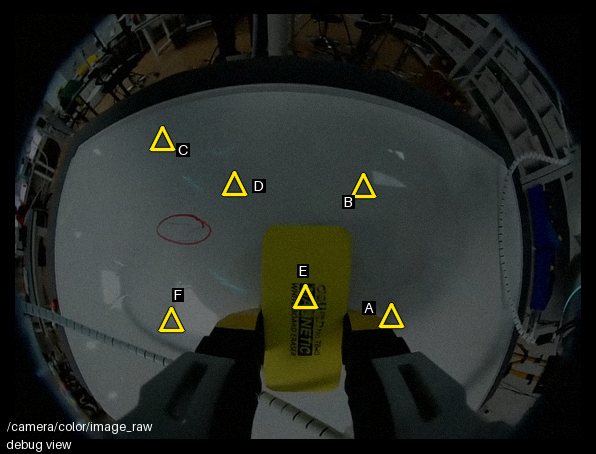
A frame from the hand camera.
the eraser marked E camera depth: 88 millimeters
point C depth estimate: 131 millimeters
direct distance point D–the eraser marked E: 94 millimeters
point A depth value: 123 millimeters
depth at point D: 129 millimeters
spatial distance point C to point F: 169 millimeters
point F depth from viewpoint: 110 millimeters
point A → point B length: 104 millimeters
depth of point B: 136 millimeters
